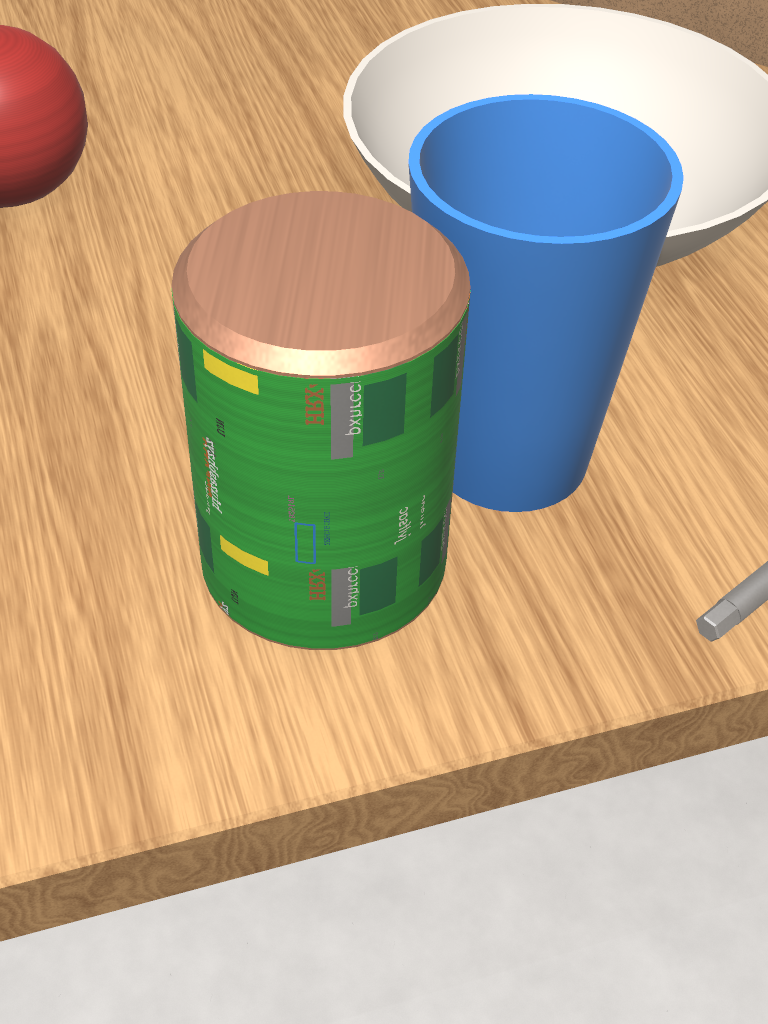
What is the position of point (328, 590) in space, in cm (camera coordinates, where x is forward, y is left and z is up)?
(36.4, 1.5, -2.1)

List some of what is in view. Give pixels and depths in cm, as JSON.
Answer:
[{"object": "cup", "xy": [543, 287], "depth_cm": 35.3}]

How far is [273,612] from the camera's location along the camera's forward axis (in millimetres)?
374

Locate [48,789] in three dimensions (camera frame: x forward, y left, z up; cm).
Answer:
(35.4, 8.8, -7.3)

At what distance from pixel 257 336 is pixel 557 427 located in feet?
0.391

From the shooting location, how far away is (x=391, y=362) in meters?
0.312

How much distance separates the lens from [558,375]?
38.0 cm

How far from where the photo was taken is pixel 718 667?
0.387 meters

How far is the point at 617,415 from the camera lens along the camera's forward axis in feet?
1.513

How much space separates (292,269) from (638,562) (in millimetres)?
151

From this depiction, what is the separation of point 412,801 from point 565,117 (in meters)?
0.201

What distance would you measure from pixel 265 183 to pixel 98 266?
0.277ft

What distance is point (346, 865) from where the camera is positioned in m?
1.198

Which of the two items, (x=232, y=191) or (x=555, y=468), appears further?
(x=232, y=191)

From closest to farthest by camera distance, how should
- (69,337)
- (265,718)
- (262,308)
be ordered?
(262,308) < (265,718) < (69,337)

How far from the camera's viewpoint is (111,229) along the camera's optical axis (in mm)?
529

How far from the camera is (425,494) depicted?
355 mm

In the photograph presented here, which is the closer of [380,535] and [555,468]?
[380,535]
